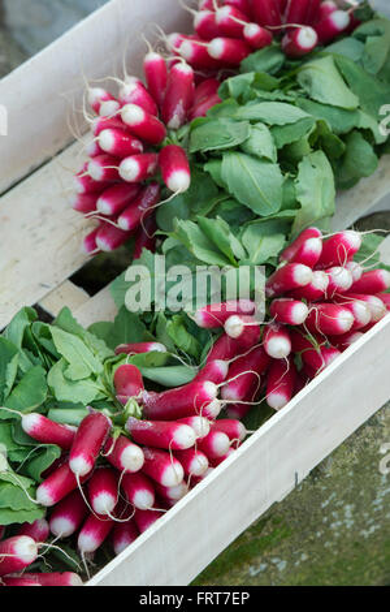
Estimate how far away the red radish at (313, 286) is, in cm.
84.5
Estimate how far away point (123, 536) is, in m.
0.815
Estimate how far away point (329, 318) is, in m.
0.841
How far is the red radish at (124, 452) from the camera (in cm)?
79.1
